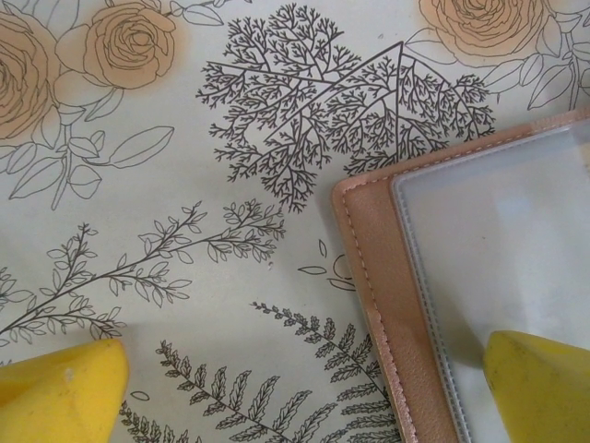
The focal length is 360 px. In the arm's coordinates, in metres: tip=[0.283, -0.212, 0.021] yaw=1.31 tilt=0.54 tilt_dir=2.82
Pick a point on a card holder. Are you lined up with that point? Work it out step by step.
Card holder: pixel (369, 276)
Where the gripper would land: (303, 346)
Offset right in the picture ≈ 0.019 m
Offset up in the picture ≈ 0.019 m
Picture right, in the arm's axes = (cos(yaw), sin(yaw)) = (cos(1.31), sin(1.31)) = (0.258, 0.966)
Picture up, in the arm's axes = (-sin(yaw), cos(yaw)) = (-0.966, 0.258)
Move = offset right · picture right + offset up · picture up = 0.019 · (0.258, 0.966) + 0.019 · (-0.966, 0.258) = (-0.013, 0.023) m
Goal = tip + move = (0.283, -0.212) + (-0.013, 0.023) = (0.270, -0.189) m
Length of the move = √((-0.013)² + 0.023²) = 0.026 m
Lined up (within 0.02 m)? 0.026 ≥ 0.02, so no
